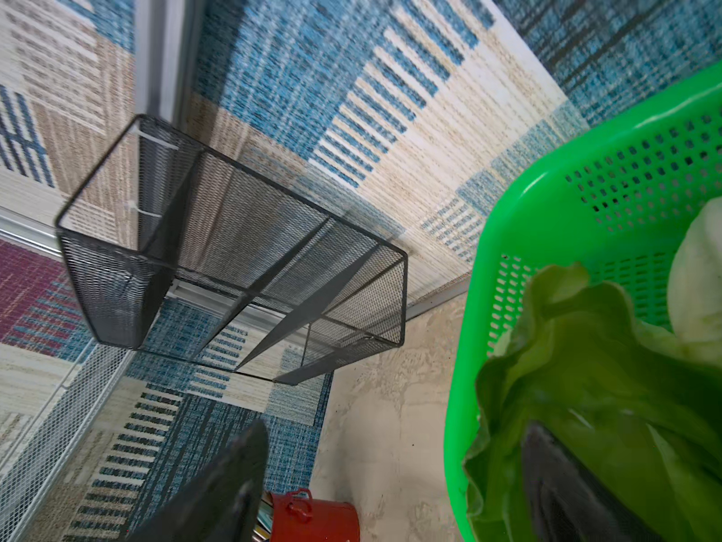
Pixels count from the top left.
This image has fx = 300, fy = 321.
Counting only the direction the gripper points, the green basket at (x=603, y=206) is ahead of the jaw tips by 18.3 centimetres.
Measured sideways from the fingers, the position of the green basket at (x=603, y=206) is 16.8 centimetres to the right.
